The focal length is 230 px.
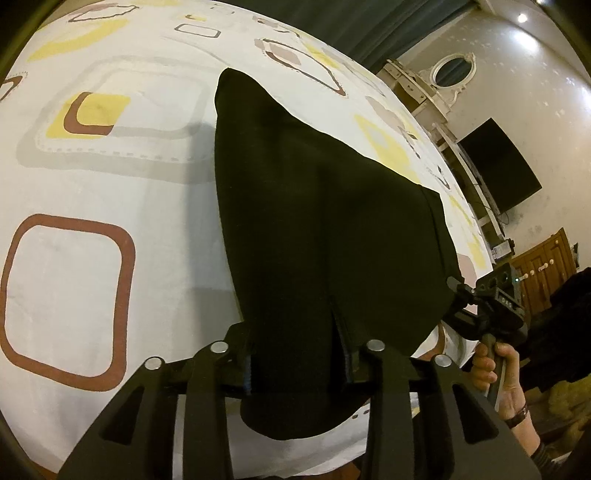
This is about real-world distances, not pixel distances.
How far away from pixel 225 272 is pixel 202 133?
5.11 inches

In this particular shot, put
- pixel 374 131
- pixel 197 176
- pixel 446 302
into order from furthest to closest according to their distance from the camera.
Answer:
pixel 374 131 > pixel 446 302 > pixel 197 176

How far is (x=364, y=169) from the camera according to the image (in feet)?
0.580

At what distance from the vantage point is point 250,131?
0.399 ft

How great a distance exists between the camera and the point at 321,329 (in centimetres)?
9.0

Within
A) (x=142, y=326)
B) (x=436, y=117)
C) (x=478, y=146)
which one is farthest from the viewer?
(x=436, y=117)

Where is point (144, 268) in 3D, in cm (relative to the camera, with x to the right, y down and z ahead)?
(-8.8, 1.2, 10.7)

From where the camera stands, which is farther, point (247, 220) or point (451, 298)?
point (451, 298)

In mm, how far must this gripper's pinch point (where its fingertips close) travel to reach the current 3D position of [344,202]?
74

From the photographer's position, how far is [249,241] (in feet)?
0.328

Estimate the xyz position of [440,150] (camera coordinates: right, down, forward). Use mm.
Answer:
(1341, -903, 1690)

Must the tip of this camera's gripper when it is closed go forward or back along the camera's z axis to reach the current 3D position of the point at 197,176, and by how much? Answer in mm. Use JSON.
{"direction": "forward", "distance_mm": 21}

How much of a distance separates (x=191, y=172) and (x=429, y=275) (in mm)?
234

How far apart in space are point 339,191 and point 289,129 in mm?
62

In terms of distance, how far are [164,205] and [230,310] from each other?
0.264 feet

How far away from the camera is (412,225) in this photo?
0.696 feet

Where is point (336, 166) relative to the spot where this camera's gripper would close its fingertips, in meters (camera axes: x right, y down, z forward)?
(0.028, -0.093, 0.025)

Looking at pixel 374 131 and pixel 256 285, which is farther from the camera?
pixel 374 131

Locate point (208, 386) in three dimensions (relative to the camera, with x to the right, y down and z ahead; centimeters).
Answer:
(-2.6, 4.1, 5.4)

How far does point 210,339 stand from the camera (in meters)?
0.112

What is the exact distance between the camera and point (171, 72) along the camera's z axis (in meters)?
0.186

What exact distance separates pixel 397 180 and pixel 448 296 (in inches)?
5.38

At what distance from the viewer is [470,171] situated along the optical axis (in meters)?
1.443

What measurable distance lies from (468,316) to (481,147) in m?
2.078

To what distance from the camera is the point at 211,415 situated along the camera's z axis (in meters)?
0.043

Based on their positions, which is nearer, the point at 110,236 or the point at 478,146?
the point at 110,236

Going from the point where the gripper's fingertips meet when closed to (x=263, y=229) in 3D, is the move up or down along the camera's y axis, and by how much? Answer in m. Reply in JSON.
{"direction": "up", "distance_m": 0.042}
